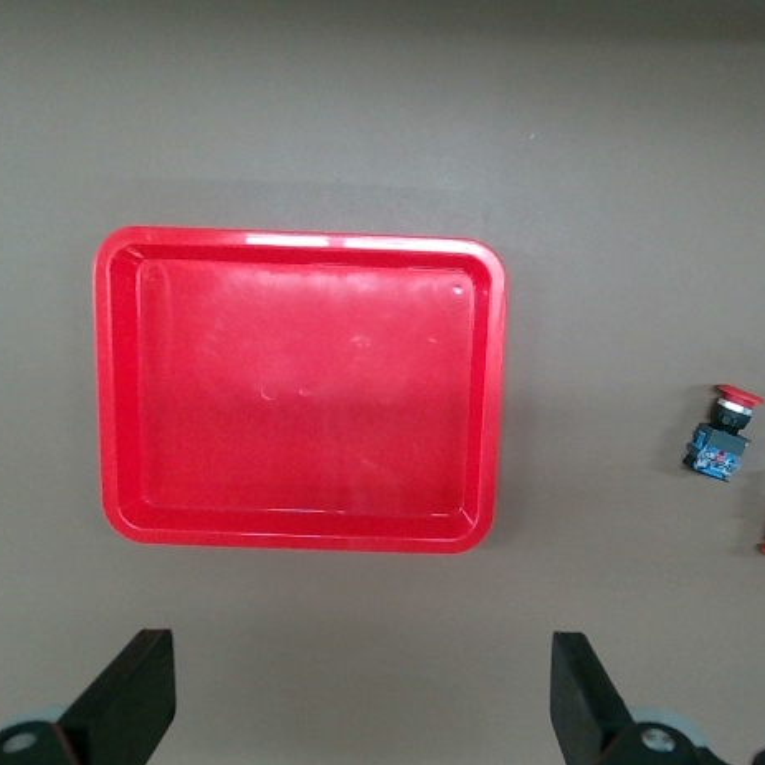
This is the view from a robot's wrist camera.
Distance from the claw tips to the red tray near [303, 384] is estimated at 40 cm.
